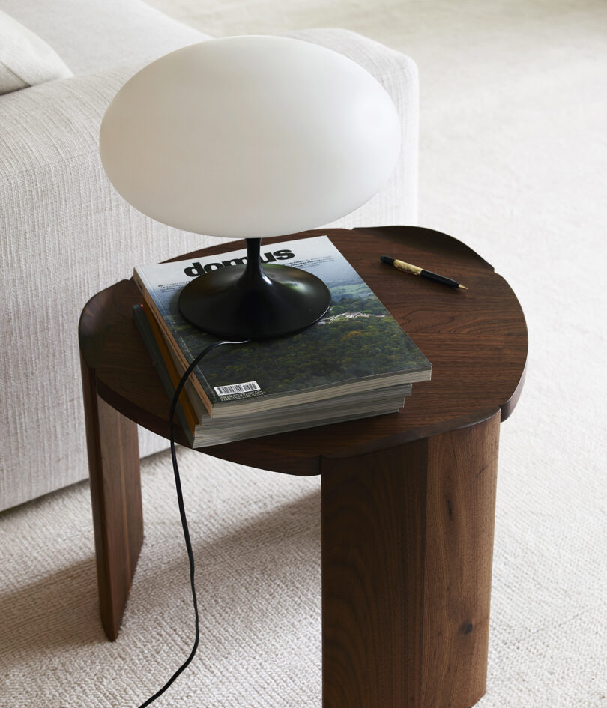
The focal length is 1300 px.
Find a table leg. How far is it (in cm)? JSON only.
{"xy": [113, 500], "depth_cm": 172.4}
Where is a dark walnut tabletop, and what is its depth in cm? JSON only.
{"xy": [421, 310], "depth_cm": 159.6}
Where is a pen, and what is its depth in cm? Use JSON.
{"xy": [421, 272], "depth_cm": 167.1}
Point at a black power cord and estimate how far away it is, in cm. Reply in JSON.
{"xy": [183, 516], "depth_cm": 146.7}
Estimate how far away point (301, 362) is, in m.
1.415
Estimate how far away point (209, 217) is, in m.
1.343
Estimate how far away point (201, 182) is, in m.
1.322
